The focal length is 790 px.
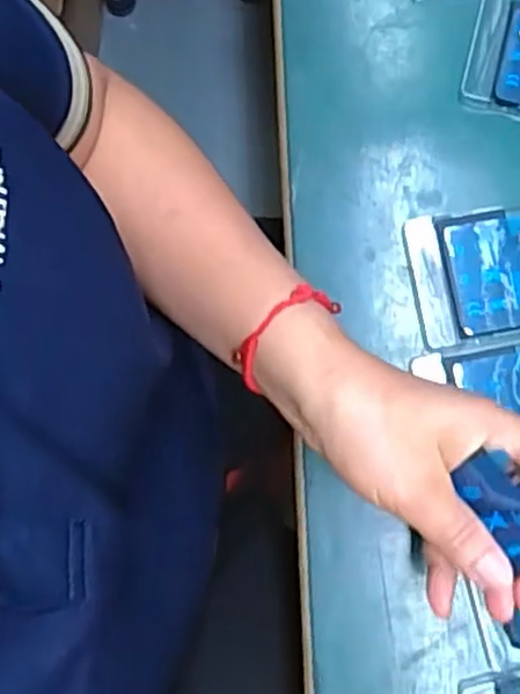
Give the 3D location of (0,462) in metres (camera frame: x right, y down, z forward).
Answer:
(-0.079, 0.034, 0.262)

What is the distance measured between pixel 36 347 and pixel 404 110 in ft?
0.876

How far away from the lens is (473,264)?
0.421 m

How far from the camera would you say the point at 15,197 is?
27.0cm

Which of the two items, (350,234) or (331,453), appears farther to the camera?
(350,234)

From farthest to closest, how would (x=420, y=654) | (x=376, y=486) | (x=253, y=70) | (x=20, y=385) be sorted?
(x=253, y=70) > (x=420, y=654) > (x=376, y=486) > (x=20, y=385)

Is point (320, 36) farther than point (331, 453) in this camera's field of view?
Yes

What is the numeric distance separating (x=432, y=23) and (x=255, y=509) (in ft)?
1.260

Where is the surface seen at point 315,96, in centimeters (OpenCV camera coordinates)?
(3.3, -15.0, 45.8)

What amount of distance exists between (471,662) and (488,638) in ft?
0.044

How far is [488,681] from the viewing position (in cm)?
40.6

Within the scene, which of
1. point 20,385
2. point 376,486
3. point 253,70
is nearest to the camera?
point 20,385

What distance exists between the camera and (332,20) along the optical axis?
1.509ft

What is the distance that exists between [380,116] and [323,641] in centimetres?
28.3

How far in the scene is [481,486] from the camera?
336 mm

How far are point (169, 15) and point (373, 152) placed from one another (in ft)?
3.101

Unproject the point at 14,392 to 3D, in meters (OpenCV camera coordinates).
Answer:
(-0.078, 0.013, 0.268)

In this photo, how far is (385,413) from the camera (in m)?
0.326

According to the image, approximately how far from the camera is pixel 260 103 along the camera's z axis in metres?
1.288

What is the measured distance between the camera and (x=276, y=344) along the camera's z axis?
0.356 metres

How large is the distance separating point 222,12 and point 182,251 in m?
0.982

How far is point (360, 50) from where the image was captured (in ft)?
1.481

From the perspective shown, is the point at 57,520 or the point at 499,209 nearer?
the point at 57,520
